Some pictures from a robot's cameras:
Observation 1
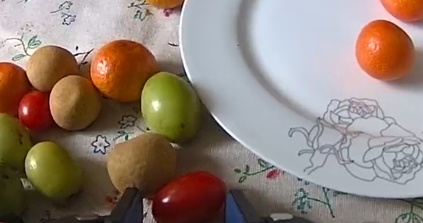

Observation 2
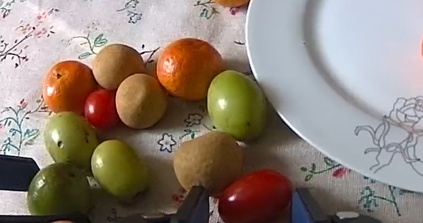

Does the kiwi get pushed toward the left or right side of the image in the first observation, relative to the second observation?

left

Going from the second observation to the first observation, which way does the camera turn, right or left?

right

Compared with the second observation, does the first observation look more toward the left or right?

right

